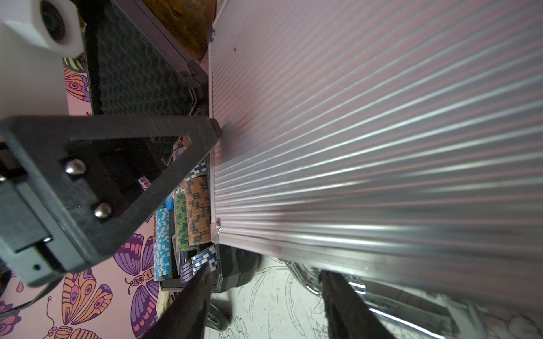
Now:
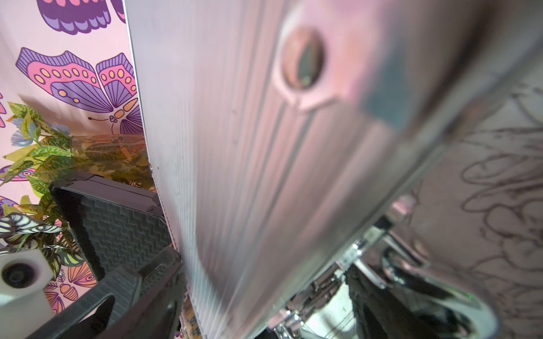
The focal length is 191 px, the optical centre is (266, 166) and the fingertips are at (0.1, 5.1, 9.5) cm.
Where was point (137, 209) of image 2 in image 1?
[168, 63]
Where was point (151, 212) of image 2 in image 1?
[183, 77]
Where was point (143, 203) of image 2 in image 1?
[177, 61]
